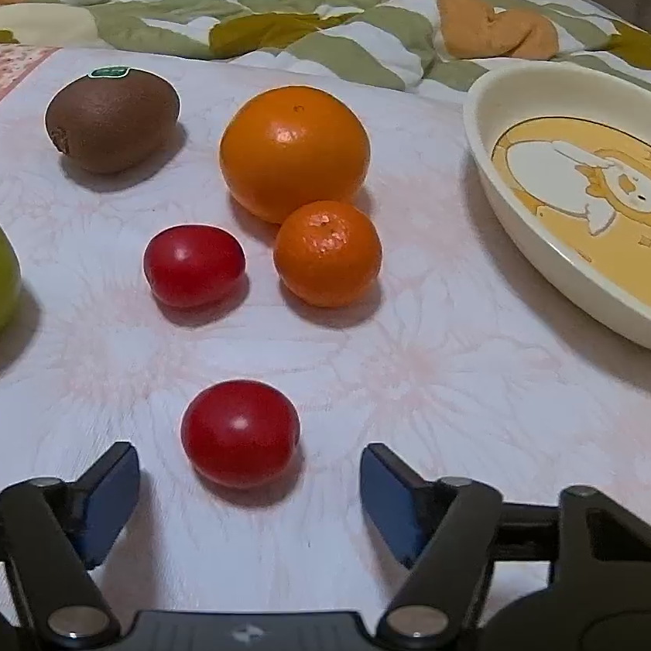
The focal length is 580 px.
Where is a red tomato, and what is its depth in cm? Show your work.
Position in the image: (240, 434)
Endpoints: (179, 435), (299, 435)
Span in the image = 299 - 179 = 120 px
Real span ≈ 3.4 cm
Depth = focal length × real span / span in the image = 580 × 3.4 / 120 = 16.4 cm
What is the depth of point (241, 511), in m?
0.163
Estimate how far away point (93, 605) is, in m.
0.061
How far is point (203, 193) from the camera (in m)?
0.247
